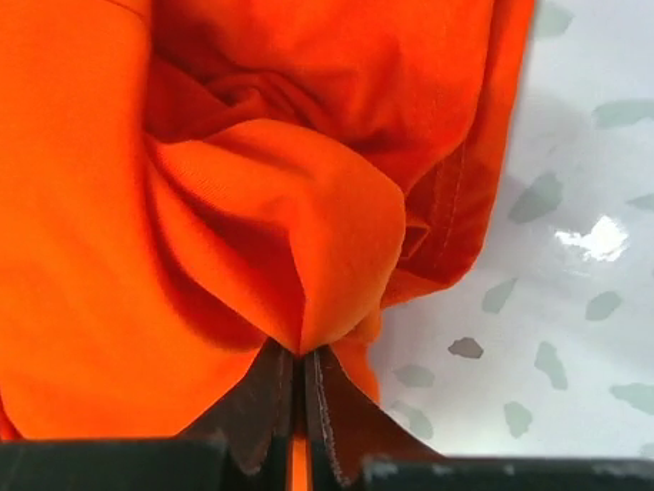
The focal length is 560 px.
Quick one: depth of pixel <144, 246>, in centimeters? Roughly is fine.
15 centimetres

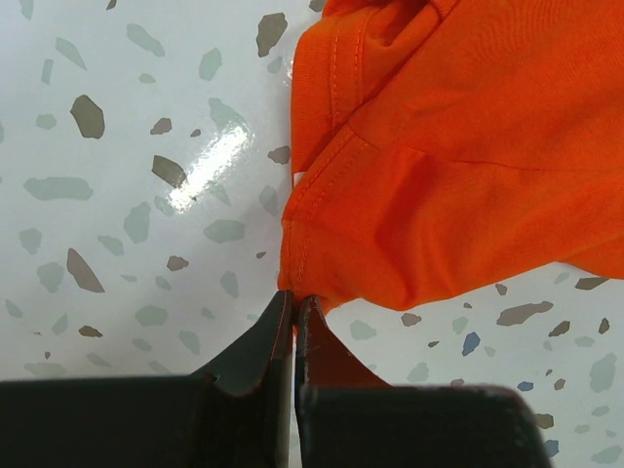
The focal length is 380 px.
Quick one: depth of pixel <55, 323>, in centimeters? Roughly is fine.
21 centimetres

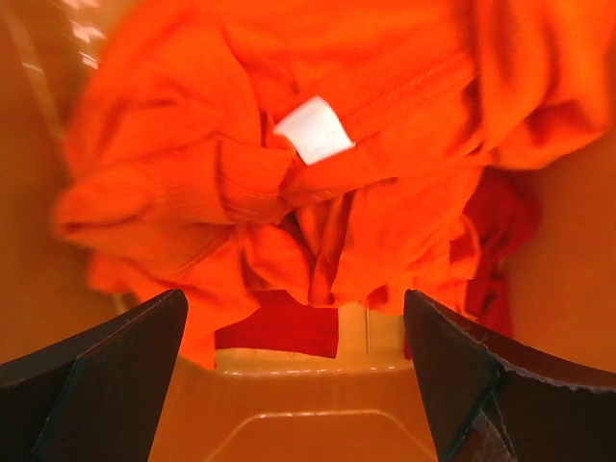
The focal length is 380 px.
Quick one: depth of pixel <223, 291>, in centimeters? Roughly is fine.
22 centimetres

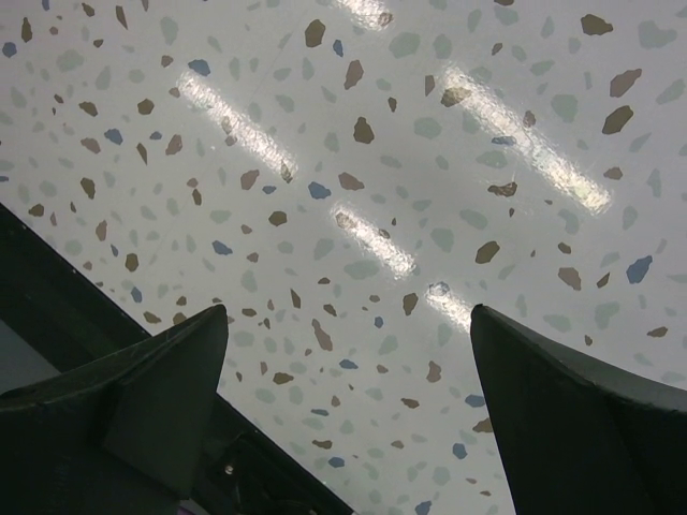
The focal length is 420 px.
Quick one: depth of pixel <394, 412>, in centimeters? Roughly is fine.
37 centimetres

